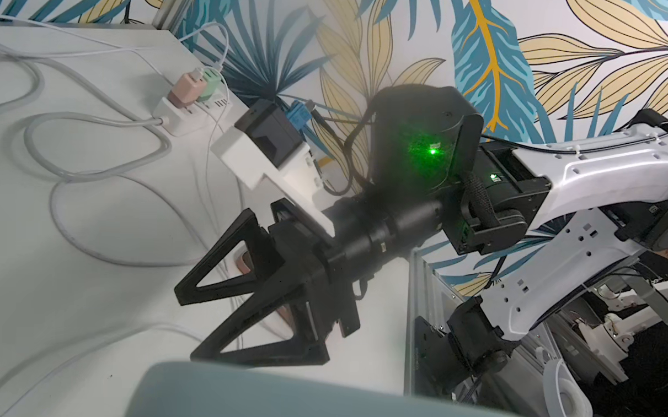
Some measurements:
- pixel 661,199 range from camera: 37.6 cm.
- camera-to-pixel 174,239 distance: 43.8 cm.
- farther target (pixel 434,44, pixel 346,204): Pixel 434,44.
